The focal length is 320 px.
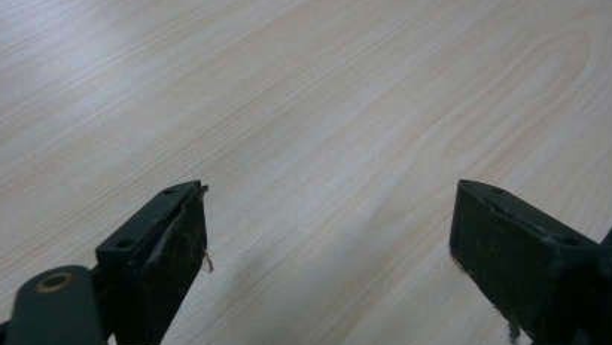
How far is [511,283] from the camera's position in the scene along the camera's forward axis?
7.2 centimetres

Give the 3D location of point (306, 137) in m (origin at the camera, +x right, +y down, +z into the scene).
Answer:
(0.000, -0.016, 0.153)

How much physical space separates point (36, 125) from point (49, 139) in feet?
0.039

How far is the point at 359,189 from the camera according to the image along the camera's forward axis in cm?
14.1

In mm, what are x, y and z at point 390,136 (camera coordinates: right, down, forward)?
(40, -17, 153)

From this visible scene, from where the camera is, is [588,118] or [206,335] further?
[588,118]

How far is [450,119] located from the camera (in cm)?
15.8

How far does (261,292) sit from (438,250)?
7.2 centimetres

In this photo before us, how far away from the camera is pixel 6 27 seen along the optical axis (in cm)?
18.5

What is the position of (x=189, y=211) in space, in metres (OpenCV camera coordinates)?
(-0.031, 0.010, 0.085)

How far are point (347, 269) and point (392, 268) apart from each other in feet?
0.057

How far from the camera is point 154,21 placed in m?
0.188

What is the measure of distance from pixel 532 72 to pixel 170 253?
7.68 inches

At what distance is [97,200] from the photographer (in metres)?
0.138

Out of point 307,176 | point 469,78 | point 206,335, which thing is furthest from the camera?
point 469,78

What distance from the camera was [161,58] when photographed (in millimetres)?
175

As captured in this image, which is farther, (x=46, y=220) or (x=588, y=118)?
(x=588, y=118)

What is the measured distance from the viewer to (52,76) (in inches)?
6.64

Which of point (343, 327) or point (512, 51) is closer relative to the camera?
point (343, 327)

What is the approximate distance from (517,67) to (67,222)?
0.231m

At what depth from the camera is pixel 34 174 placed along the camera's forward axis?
0.470ft

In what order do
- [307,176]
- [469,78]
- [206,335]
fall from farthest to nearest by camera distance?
[469,78], [307,176], [206,335]

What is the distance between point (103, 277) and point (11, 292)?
0.097 metres
